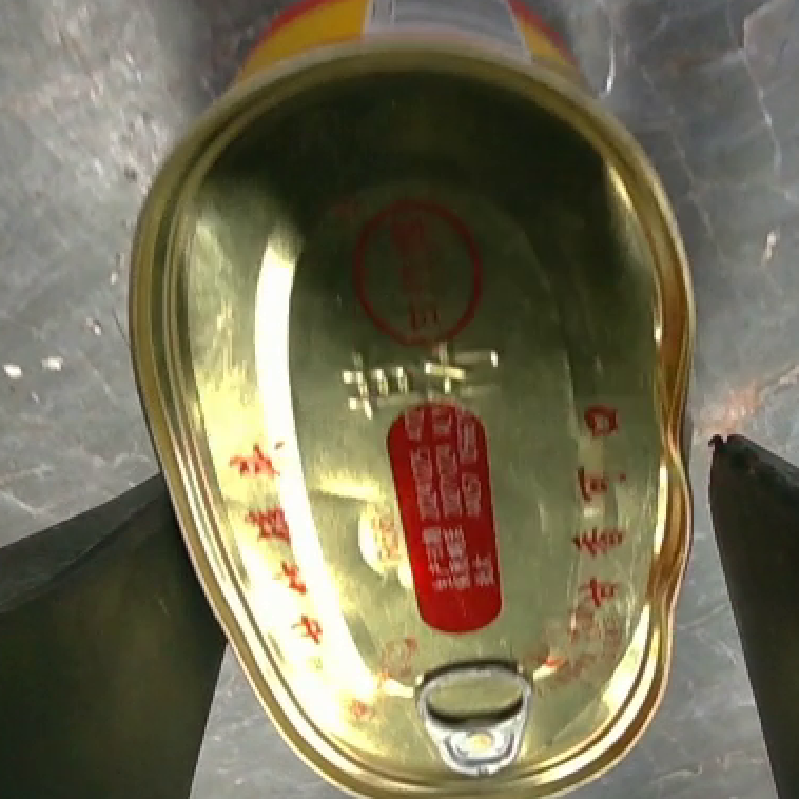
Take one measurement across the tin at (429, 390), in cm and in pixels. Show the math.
Actual span ≈ 6.6 cm
Edge pixels: (140, 390), (684, 390)
Apparent span = 684 − 140 = 544 px
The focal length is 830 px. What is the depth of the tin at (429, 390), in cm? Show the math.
Depth = focal length × actual span ÷ apparent span = 830 × 6.6 ÷ 544 = 10.1 cm
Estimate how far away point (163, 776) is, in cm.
10.9
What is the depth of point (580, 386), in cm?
10.2
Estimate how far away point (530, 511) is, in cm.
10.9
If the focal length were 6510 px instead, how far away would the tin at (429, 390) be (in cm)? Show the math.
Depth = focal length × actual span ÷ apparent span = 6510 × 6.6 ÷ 544 = 79.0 cm
